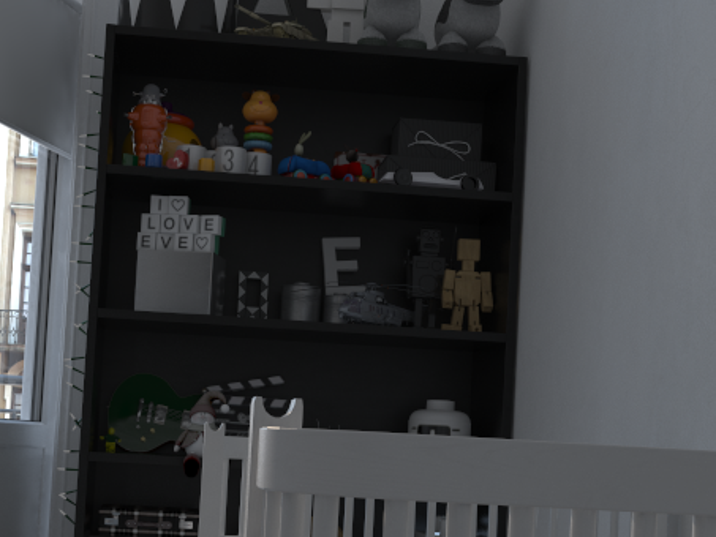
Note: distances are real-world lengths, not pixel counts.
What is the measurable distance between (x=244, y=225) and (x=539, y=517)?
1.03m

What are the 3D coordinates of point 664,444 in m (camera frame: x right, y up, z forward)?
(0.45, -0.26, 2.09)

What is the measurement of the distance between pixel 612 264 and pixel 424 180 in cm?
76

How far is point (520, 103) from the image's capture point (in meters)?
3.09

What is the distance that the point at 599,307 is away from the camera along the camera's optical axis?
2.46m

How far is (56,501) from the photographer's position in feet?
10.5

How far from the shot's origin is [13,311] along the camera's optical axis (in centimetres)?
318

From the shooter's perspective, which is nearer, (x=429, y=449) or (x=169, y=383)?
(x=429, y=449)

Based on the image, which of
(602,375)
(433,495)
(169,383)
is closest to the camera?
(433,495)

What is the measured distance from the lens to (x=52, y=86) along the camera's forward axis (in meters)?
3.32

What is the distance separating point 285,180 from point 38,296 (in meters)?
0.72

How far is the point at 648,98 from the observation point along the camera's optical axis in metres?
2.29

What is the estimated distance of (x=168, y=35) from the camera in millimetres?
3005

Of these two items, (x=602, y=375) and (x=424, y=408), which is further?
(x=424, y=408)

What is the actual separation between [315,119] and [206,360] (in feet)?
2.08

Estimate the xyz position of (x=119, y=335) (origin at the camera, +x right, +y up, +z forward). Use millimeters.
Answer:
(-557, -157, 3246)

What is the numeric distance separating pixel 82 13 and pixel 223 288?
801 mm

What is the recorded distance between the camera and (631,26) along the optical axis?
7.91 feet

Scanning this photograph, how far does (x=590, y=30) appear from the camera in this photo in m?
2.66

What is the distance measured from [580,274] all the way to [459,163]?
2.27 feet

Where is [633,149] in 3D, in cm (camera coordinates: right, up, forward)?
(45, 19, 235)

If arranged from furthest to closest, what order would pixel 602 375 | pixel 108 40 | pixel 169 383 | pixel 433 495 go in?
pixel 169 383 > pixel 108 40 > pixel 602 375 > pixel 433 495

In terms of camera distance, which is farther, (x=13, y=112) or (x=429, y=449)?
(x=13, y=112)
